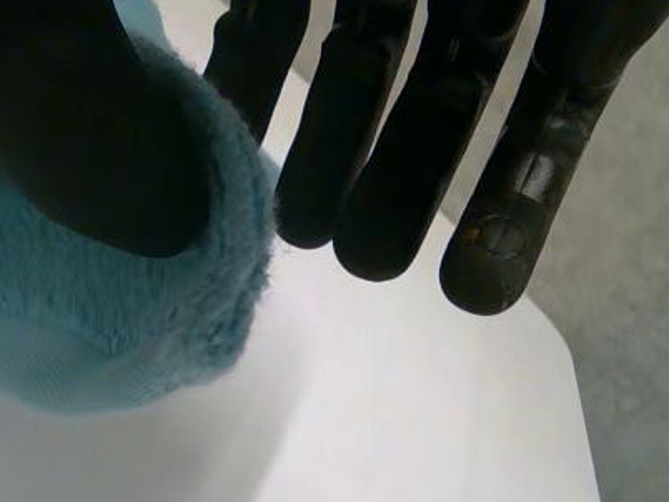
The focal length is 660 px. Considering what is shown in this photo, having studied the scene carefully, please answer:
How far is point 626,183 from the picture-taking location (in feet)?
2.103

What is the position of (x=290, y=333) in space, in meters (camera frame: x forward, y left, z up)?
(0.313, 0.021, -0.040)

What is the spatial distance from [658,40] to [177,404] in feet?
1.802

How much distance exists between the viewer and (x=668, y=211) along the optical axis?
0.642m

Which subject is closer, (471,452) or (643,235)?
(471,452)

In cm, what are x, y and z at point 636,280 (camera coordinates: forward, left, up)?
(66.9, -29.7, -3.0)

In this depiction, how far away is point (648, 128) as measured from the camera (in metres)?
0.622

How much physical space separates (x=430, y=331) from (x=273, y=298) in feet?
0.484

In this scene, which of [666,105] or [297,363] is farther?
[666,105]

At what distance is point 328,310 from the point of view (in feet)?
1.164

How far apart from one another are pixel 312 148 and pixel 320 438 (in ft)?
0.544

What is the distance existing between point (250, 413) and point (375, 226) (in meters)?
0.146

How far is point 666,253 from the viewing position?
0.655 m

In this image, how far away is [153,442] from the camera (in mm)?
208

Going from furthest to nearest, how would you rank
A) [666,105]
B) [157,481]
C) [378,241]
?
[666,105]
[157,481]
[378,241]

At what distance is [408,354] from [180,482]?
0.205 m

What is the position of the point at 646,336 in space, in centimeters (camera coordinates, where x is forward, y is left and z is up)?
(68.6, -31.6, -8.8)

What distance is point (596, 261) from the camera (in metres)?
0.672

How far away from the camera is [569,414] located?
54.0cm

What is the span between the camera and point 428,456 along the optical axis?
0.324m

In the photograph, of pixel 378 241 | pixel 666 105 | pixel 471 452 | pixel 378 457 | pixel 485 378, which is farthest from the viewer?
pixel 666 105

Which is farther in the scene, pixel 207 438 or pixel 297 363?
pixel 297 363

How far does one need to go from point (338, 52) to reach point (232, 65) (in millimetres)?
23
